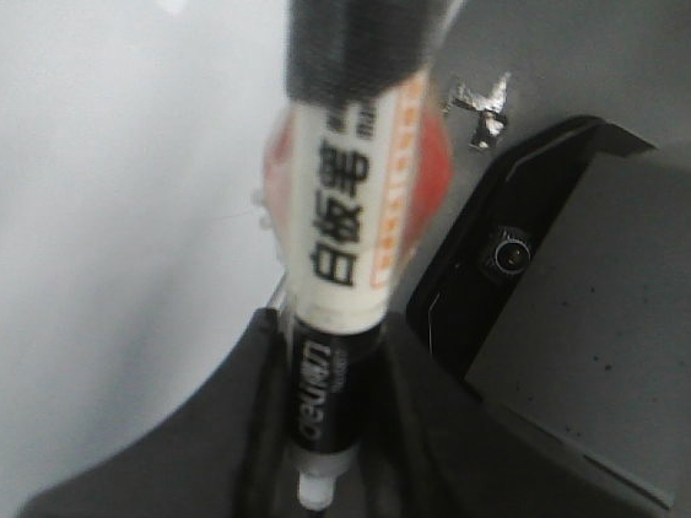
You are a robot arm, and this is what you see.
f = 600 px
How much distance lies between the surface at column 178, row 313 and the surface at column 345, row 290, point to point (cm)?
It's about 25.1 cm.
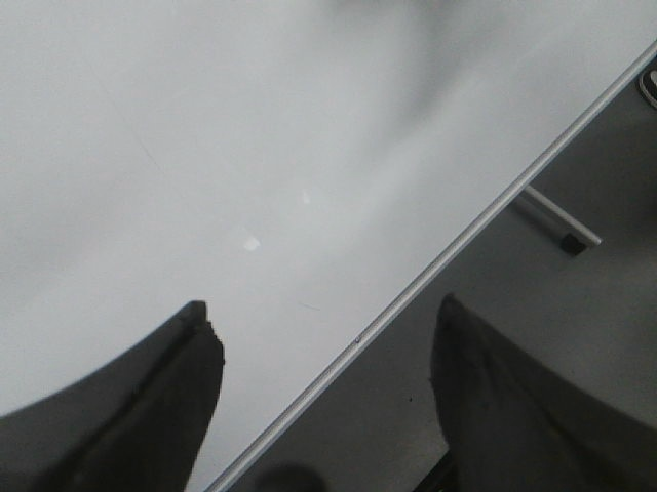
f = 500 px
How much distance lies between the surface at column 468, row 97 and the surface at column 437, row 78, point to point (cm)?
It's about 4.5 cm.
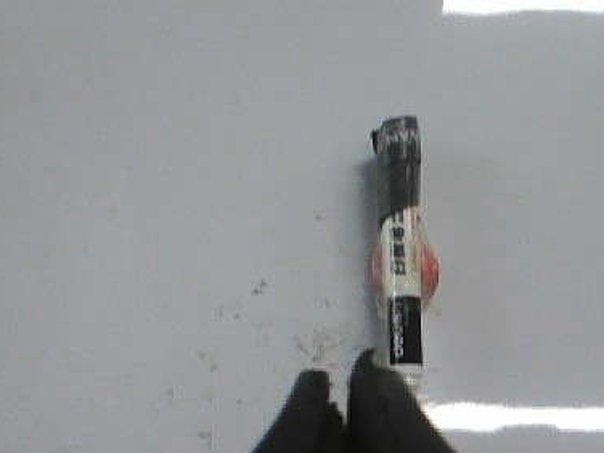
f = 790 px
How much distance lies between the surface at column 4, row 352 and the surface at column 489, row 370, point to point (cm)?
It's about 21.1 cm.
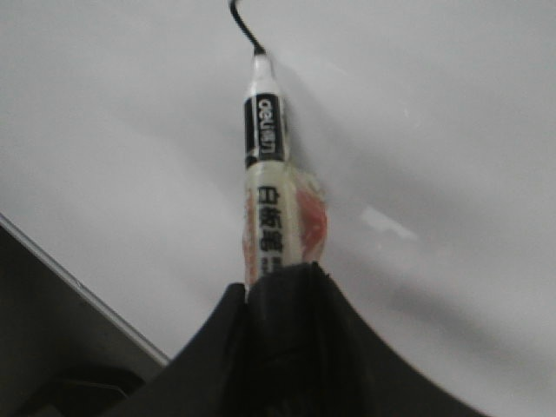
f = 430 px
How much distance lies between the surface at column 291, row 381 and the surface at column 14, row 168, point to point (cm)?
It's about 31.7 cm.
